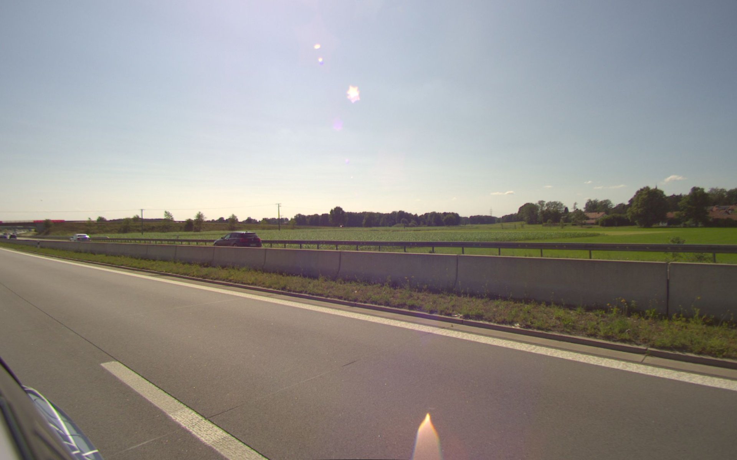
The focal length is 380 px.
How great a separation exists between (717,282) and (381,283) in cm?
590

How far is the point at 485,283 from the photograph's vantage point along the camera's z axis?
7.60 m

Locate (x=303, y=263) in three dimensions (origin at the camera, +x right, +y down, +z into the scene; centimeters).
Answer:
(-174, 100, 1130)

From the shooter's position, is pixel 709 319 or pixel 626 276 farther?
pixel 626 276

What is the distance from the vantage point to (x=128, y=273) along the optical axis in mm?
15395

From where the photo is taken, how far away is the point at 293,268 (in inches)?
454

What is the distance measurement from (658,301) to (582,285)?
1020mm

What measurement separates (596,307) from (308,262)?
24.0ft

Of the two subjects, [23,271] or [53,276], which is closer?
[53,276]

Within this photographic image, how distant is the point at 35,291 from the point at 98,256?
51.2 ft

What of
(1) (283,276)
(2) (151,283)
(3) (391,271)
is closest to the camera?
(3) (391,271)

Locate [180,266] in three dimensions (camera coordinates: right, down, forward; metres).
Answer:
(-7.39, 1.49, 15.52)

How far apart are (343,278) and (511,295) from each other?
167 inches

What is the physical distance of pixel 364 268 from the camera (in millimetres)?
9740

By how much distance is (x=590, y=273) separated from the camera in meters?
6.42

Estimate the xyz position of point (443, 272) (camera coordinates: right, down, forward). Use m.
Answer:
(1.74, 0.92, 8.26)

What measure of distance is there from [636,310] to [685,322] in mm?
669

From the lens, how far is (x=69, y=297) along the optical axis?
9.47 metres

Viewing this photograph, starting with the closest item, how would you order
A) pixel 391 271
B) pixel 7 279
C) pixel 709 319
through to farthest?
pixel 709 319 < pixel 391 271 < pixel 7 279

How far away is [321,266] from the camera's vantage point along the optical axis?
35.6 feet

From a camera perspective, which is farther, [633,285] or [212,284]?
[212,284]

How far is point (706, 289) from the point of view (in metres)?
5.46

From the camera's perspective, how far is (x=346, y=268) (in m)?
10.2
